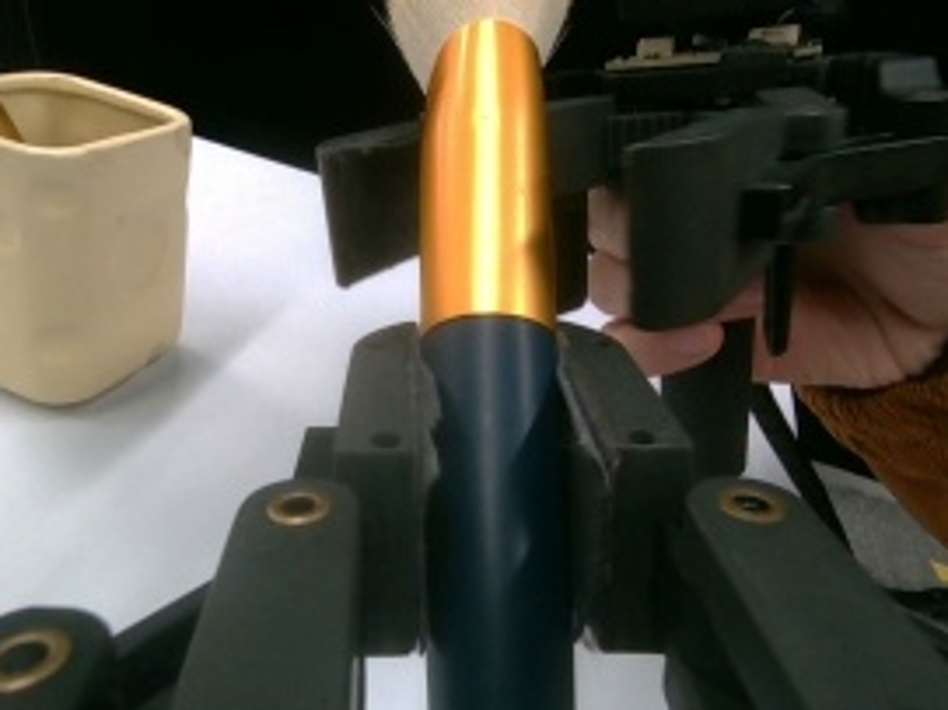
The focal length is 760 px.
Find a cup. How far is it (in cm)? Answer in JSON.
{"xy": [47, 215], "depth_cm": 25.4}
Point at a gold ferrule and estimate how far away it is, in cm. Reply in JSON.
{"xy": [484, 166], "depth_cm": 9.2}
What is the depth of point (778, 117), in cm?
11.8
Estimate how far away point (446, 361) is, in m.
0.084
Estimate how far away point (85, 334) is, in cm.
28.6
